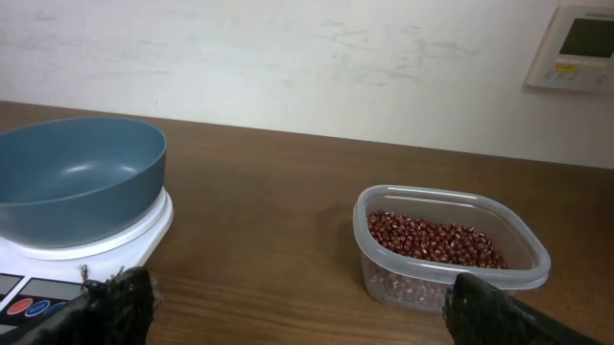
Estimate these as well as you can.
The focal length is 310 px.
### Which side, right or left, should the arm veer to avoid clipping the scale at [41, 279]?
Right.

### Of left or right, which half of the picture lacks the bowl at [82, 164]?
Right.

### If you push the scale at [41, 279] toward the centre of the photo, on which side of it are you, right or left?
Left.

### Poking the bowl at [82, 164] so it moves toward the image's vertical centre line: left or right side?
Left.

